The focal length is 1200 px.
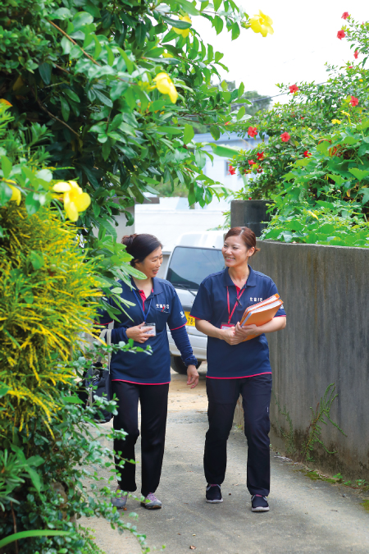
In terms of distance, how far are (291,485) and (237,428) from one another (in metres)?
3.22

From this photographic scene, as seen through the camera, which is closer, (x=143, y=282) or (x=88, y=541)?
(x=88, y=541)

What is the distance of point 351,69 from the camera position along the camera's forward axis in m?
16.6

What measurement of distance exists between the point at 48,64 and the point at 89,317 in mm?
897

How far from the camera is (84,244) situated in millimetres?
5195

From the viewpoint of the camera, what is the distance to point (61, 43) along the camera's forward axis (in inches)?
152

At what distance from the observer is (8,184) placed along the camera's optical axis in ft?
10.8

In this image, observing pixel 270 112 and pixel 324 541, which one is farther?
pixel 270 112

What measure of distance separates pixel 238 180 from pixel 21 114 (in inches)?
2154

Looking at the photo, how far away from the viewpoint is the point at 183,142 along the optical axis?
15.6 feet

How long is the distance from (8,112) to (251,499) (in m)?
5.27

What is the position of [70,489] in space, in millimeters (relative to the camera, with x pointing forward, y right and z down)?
(4746, -454, 843)

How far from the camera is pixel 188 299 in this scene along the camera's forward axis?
18.2 meters

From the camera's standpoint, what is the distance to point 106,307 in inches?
205

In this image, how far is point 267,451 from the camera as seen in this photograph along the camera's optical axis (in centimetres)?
834

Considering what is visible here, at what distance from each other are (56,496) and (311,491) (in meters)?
4.69

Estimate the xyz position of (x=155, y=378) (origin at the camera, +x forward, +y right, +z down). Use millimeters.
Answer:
(8328, -203, 708)

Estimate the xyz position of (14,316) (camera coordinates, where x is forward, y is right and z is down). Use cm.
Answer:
(367, -52, 12)

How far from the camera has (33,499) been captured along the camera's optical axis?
14.1 feet

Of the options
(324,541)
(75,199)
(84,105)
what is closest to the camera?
(75,199)

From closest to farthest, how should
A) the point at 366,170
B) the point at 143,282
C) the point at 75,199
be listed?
the point at 75,199, the point at 143,282, the point at 366,170

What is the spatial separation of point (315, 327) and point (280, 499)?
5.08ft

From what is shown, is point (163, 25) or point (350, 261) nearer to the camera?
point (163, 25)
